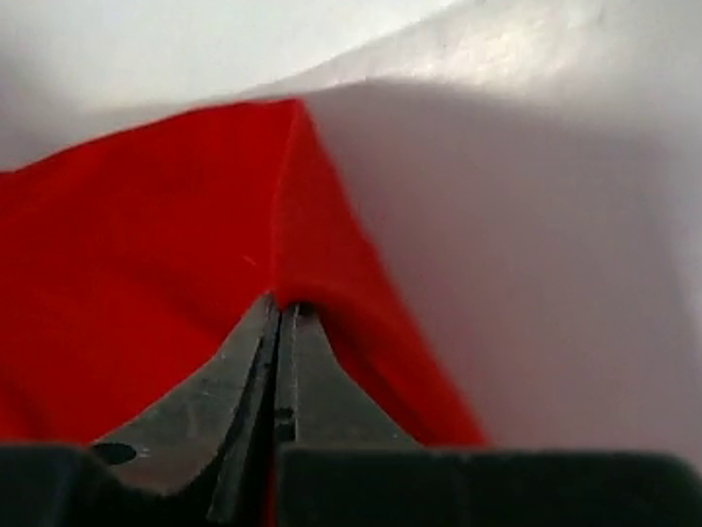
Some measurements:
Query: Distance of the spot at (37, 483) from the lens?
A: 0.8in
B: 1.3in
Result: B
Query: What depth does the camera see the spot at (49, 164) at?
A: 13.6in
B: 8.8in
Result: A
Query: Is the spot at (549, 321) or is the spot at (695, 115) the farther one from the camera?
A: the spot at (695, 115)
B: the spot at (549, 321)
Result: B
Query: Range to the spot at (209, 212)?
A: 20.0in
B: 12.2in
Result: B
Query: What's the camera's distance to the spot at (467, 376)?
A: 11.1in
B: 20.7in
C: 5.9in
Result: A
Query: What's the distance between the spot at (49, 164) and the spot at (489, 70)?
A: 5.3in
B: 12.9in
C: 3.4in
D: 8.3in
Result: D
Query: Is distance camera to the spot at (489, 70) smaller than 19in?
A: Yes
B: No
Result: A
